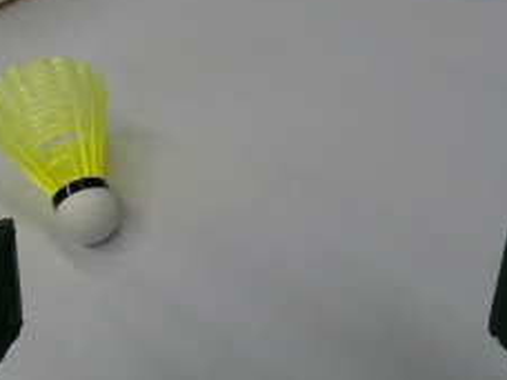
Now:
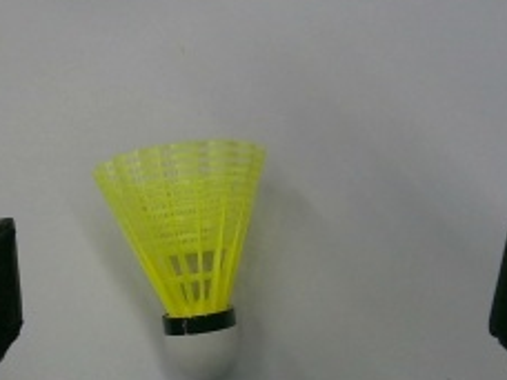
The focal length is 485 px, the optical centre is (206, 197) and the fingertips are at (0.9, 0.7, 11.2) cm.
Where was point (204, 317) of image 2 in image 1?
[79, 182]
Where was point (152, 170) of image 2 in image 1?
[14, 86]
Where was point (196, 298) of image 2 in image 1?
[71, 172]
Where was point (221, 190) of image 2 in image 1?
[69, 91]
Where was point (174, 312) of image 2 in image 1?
[56, 189]
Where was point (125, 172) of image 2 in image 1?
out of view
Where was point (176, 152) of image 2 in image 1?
[29, 69]
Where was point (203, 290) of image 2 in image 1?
[74, 163]
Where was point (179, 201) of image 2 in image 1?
[39, 100]
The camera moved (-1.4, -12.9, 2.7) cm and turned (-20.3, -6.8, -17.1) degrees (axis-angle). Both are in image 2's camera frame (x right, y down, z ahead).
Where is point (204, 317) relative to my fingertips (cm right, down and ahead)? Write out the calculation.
Same point in image 1: (79, 182)
Lens distortion: small
With the camera's turn undone = (79, 182) rotated by (20.3, 6.8, 17.1) degrees = (168, -27)
Parallax in y = -27 - 317 = -344 px
Pixels from centre = -27 - 197 = -224 px
Depth = (focal length * move down - pixels from centre * move ahead) / parallax = (485 * (-12.9) - (-224) * 2.7) / (-344) = (-6256.5 - (-604.8)) / (-344) = -5651.7 / (-344) = 16.4 cm
Right of the camera = (x - centre x) * depth / focal length = (204 - 206) * 16.4 / 485 = -0.1 cm
Down from the camera = (y - centre y) * depth / focal length = (317 - 197) * 16.4 / 485 = 4.1 cm
From the fingertips = (right, down, depth) - fingertips = (-0.1, 4.1, 16.4) - (0.9, 0.7, 11.2) = (-1.0, 3.4, 5.2) cm
Between the fingers? no
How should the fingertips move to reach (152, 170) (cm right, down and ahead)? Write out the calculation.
Same point in image 1: (14, 86)
Lens distortion: small
With the camera's turn undone = (14, 86) rotated by (20.3, 6.8, 17.1) degrees = (123, -164)
Parallax in y = -164 - 170 = -334 px
Pixels from centre = -164 - 197 = -361 px
Depth = (focal length * move down - pixels from centre * move ahead) / parallax = (485 * (-12.9) - (-361) * 2.7) / (-334) = (-6256.5 - (-974.7)) / (-334) = -5281.8 / (-334) = 15.8 cm
Right of the camera = (x - centre x) * depth / focal length = (152 - 206) * 15.8 / 485 = -1.8 cm
Down from the camera = (y - centre y) * depth / focal length = (170 - 197) * 15.8 / 485 = -0.9 cm
From the fingertips = (right, down, depth) - fingertips = (-1.8, -0.9, 15.8) - (0.9, 0.7, 11.2) = (-2.7, -1.6, 4.6) cm
Between the fingers? no
